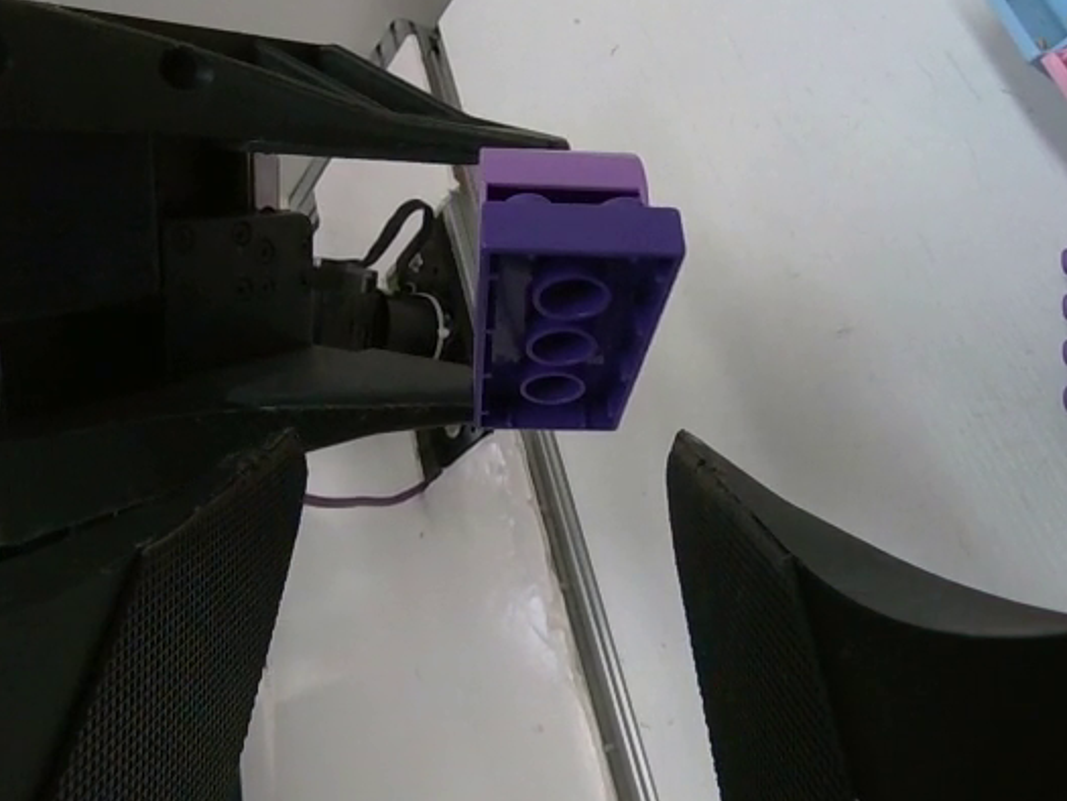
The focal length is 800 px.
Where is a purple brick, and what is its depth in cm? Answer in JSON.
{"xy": [580, 269], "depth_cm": 12.9}
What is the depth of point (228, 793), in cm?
11.2
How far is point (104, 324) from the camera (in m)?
0.185
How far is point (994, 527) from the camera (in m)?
0.305
